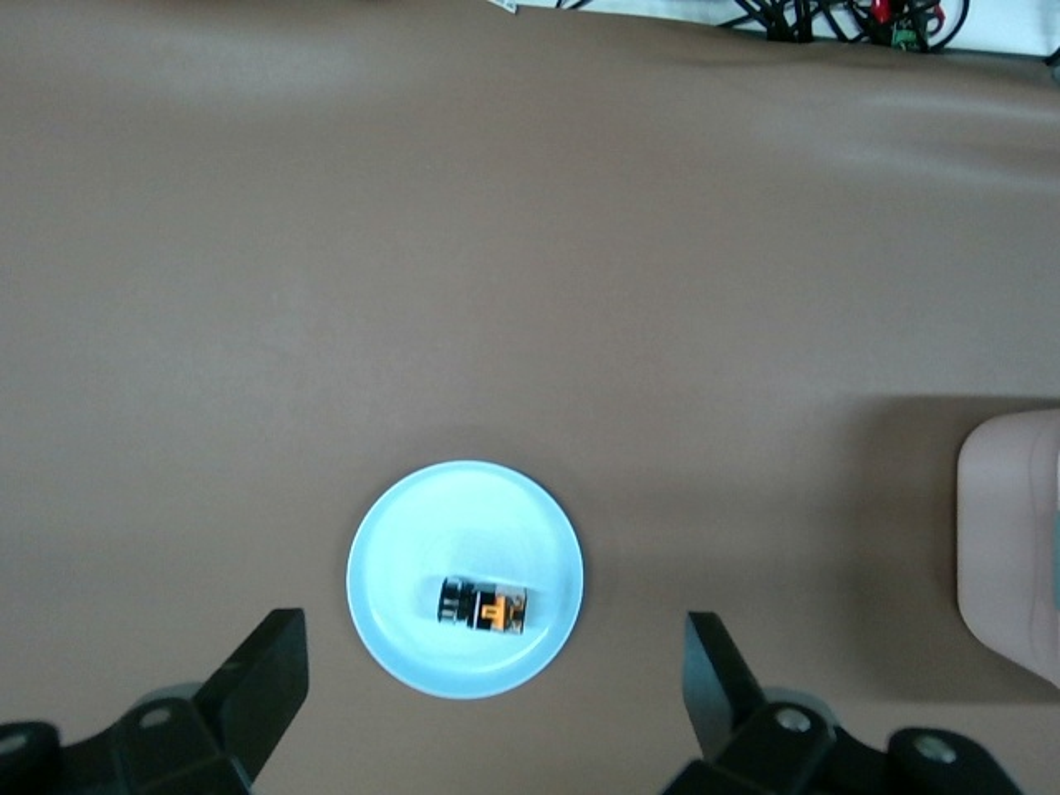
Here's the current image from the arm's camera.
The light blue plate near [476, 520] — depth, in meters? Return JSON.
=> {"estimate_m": 0.521}
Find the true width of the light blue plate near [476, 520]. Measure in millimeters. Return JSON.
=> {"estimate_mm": 186}
